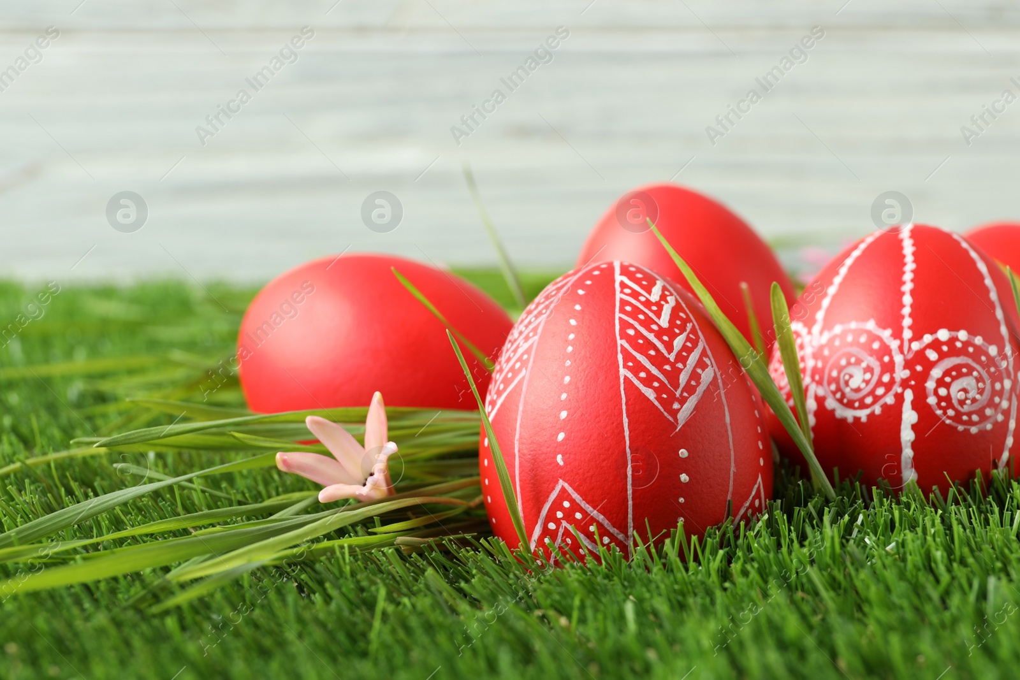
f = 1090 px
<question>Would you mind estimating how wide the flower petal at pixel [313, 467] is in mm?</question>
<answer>4 mm</answer>
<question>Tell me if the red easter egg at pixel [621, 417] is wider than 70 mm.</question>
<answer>nope</answer>
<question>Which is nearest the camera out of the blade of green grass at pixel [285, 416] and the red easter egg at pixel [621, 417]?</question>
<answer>the red easter egg</answer>
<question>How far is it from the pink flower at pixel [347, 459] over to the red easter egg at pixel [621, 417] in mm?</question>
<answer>47 mm</answer>
